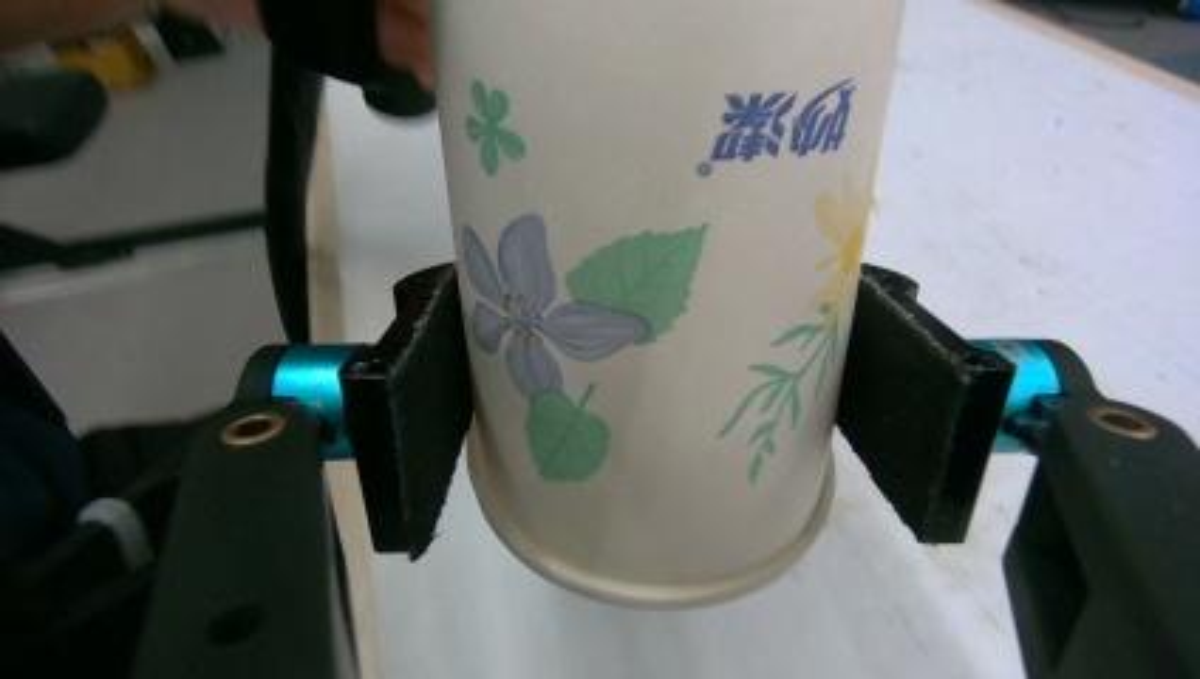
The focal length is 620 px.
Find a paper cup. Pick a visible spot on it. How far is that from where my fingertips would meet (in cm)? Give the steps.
Where the fingertips would meet: pixel (648, 374), depth ~ 11.2 cm
Paper cup: pixel (663, 123), depth ~ 6.3 cm
Ahead = object depth - fingertip depth = 6.3 - 11.2 = -4.9 cm
Right of the fingertips ~ -0.2 cm
Down from the fingertips ~ -2.9 cm
Total distance = sqrt(ahead**2 + right**2 + down**2) = sqrt((-4.9)**2 + (-0.2)**2 + (-2.9)**2) = 5.7 cm
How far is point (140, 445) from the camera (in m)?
0.342
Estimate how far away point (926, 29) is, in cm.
46.0
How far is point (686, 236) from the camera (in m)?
0.069
